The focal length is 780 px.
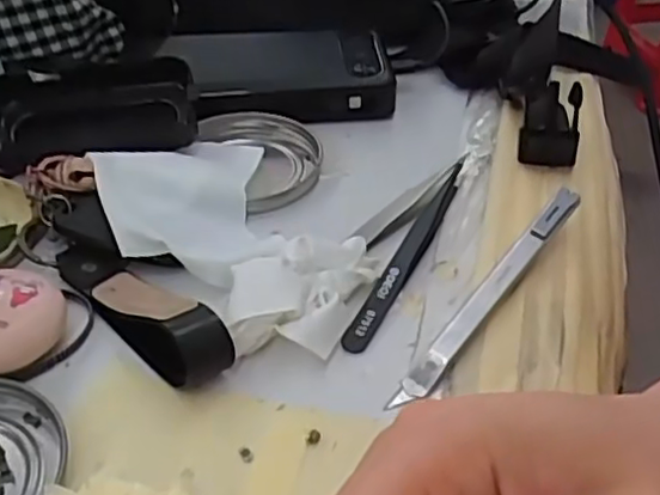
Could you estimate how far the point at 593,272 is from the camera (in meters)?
0.34

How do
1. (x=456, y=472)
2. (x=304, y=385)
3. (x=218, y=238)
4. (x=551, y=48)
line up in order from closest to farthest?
1. (x=456, y=472)
2. (x=304, y=385)
3. (x=218, y=238)
4. (x=551, y=48)

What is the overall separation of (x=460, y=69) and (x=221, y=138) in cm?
15.7

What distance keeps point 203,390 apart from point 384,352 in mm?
71

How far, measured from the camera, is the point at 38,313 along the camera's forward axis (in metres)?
0.30

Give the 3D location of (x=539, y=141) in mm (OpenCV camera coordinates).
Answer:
(108, -54, 394)

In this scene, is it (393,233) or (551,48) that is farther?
(551,48)

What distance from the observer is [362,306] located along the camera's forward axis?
1.061 ft

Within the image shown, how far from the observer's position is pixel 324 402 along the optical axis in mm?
292

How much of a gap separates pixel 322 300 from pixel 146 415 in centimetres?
8.1

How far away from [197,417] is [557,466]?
161 millimetres

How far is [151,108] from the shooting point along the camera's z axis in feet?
1.37

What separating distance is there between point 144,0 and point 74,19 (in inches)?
2.35

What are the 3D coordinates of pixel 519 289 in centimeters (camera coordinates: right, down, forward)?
(8.0, 1.8, 32.5)

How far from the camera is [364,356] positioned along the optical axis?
30.7 cm

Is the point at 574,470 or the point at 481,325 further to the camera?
the point at 481,325

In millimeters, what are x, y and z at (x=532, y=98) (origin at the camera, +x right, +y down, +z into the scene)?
(104, -76, 393)

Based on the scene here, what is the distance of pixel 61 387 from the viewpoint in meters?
0.30

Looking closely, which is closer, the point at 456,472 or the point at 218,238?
the point at 456,472

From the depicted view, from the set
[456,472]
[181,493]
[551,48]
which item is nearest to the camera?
[456,472]

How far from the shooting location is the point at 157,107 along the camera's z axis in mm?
418

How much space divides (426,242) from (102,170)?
0.505 ft

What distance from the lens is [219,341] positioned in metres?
0.29
